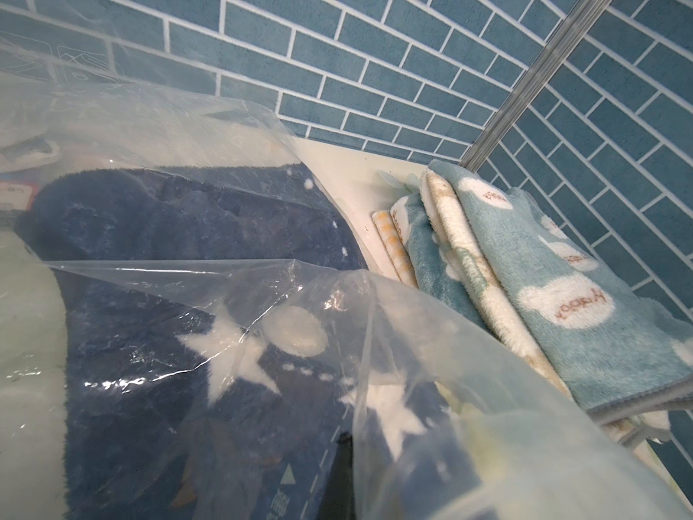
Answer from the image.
Range to pixel [22, 39]? Answer in cm. Just the number. 33.2
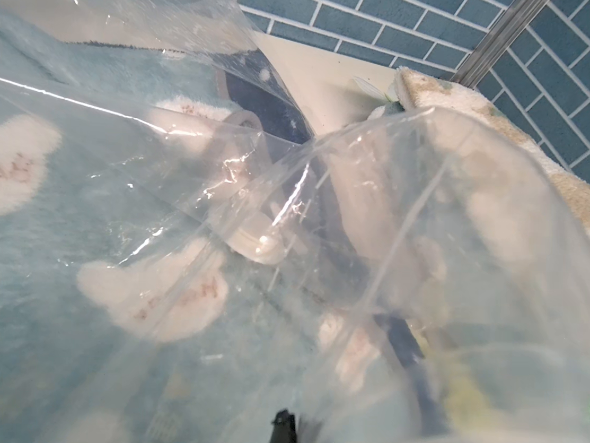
Range to pixel [518, 61]? Answer in cm. Just the number. 62.6
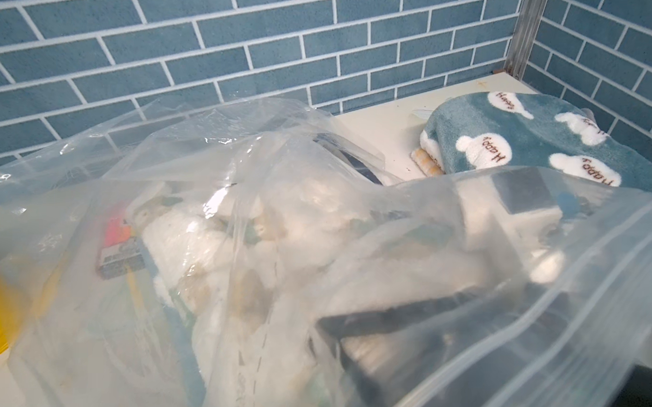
Range to pixel [358, 50]? Answer in cm. Just the number. 59.2
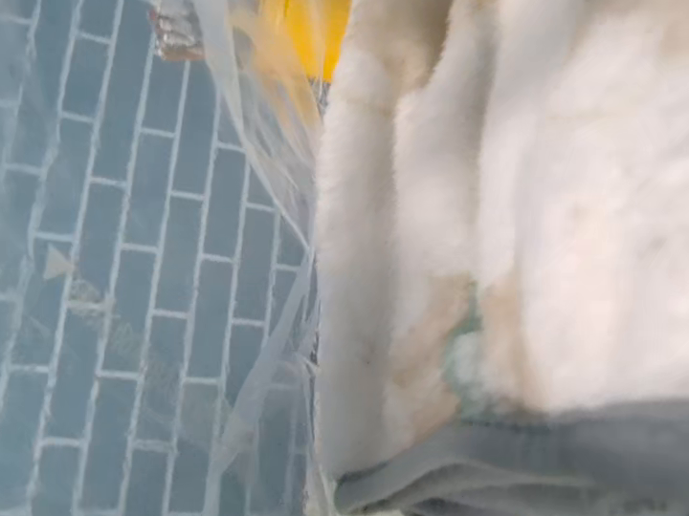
Range to pixel [387, 484]? Answer in cm. Just the number. 15.3
